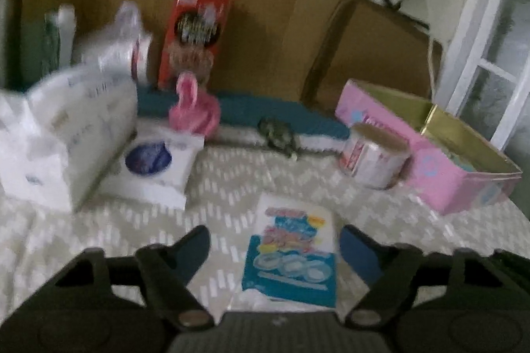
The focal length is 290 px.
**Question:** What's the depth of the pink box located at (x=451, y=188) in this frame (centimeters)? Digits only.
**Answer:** 32.5

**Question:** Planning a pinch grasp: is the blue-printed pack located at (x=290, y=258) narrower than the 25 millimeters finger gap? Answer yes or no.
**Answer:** no

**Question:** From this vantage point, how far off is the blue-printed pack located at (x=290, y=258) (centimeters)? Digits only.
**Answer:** 18.1

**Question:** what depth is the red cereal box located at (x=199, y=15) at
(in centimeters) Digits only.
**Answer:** 38.0

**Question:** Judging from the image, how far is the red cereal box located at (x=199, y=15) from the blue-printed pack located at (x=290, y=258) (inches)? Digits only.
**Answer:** 14.4

